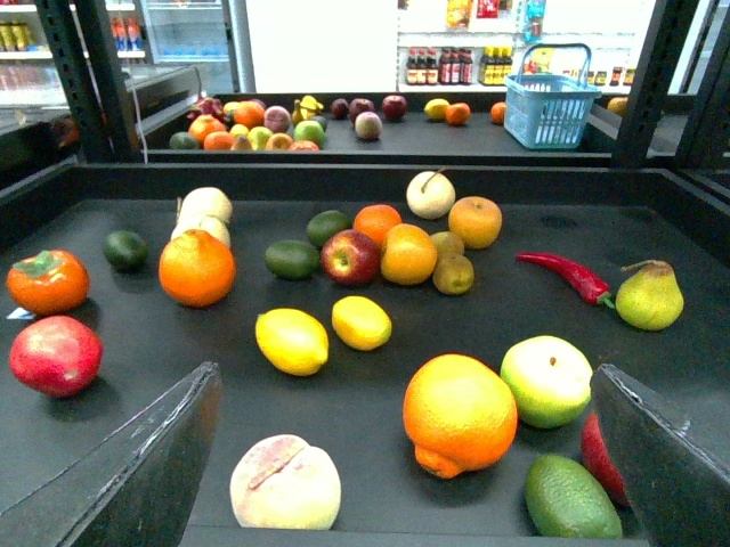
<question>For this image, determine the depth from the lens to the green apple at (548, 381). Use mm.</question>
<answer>415 millimeters</answer>
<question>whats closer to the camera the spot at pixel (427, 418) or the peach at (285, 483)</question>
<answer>the peach at (285, 483)</answer>
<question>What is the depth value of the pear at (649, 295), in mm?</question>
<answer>568 millimeters</answer>
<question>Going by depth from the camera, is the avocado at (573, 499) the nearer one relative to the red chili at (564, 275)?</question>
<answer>yes</answer>
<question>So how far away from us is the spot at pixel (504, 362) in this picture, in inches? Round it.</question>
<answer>18 inches</answer>
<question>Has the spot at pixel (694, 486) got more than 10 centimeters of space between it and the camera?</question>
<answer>no</answer>
